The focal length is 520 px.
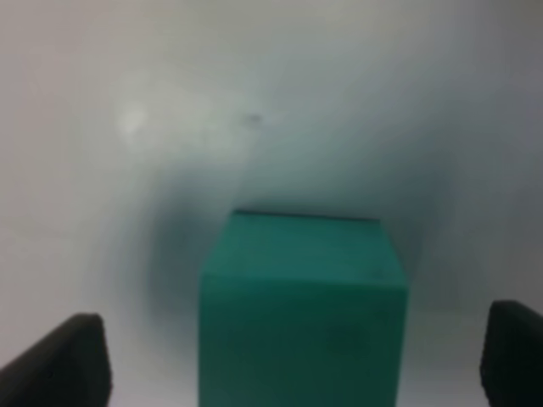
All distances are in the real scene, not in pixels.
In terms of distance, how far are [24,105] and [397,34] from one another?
0.300ft

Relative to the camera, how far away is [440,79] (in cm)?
12.4

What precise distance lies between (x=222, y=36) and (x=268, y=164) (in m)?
0.03

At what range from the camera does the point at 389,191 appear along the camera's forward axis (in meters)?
0.13

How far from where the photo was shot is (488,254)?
0.14 metres

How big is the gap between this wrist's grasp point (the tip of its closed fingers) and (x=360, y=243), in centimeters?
2.8

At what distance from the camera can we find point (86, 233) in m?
0.14

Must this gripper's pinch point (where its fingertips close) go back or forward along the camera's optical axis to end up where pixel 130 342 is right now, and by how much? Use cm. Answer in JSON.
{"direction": "forward", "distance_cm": 2.4}

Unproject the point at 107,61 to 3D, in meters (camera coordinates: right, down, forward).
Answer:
(-0.040, -0.034, 0.125)

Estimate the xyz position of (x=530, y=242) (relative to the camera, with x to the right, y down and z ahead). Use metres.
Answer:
(0.066, 0.010, 0.134)

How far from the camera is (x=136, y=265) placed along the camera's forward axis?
0.454 ft

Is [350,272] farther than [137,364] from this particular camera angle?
No

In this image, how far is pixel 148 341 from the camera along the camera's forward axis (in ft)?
0.47

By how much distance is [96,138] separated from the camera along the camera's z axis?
0.13 metres

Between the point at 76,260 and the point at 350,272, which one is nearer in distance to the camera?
the point at 350,272

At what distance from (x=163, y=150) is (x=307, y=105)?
3.8 centimetres

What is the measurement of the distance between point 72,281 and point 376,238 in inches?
3.20

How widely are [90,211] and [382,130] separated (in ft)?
0.25

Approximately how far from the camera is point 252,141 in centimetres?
13.0

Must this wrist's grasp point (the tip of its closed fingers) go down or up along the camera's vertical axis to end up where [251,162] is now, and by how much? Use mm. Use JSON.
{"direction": "up", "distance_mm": 41}

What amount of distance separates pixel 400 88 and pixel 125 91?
6.7cm

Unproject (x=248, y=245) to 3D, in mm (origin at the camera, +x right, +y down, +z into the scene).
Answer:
(-6, 10, 120)

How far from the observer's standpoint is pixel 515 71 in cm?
12.3

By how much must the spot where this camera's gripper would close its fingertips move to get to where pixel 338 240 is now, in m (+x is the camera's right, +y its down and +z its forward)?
(0.013, -0.021, 0.006)

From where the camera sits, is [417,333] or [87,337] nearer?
[87,337]
